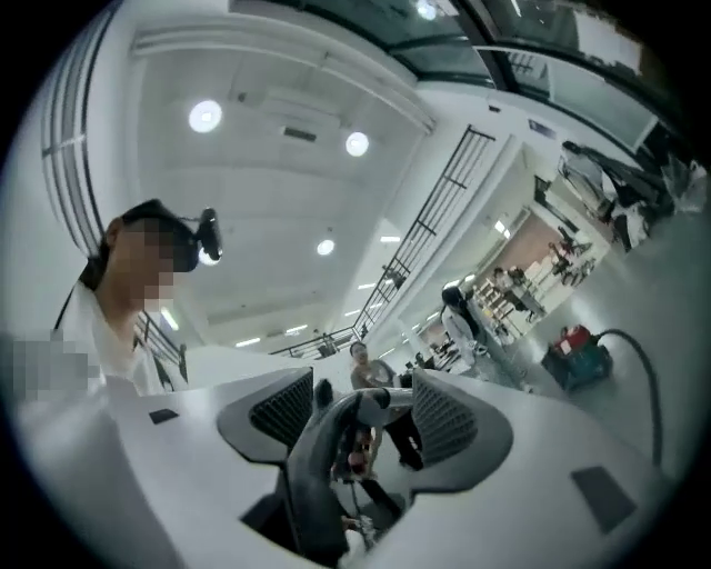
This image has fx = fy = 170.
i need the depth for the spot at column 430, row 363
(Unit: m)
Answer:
2.52 metres
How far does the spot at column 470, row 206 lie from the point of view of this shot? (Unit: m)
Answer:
2.92 metres
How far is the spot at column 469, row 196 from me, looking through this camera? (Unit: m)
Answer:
2.84 metres
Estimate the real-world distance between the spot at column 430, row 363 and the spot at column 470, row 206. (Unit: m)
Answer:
3.19 metres
